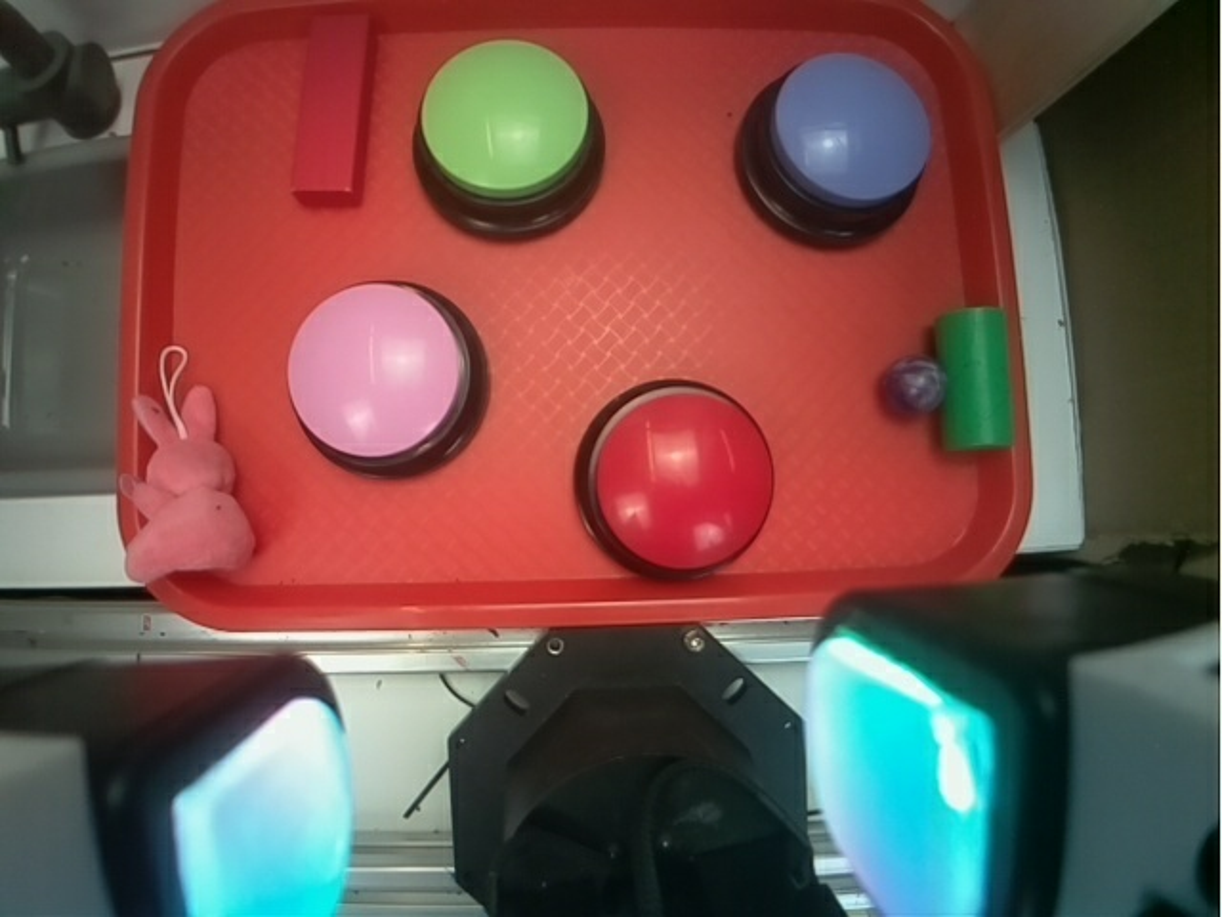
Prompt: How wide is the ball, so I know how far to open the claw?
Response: It's about 2.6 centimetres across.

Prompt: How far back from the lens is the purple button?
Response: Maybe 26.4 centimetres.

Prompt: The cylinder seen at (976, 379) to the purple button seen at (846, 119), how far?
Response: ~12.6 centimetres

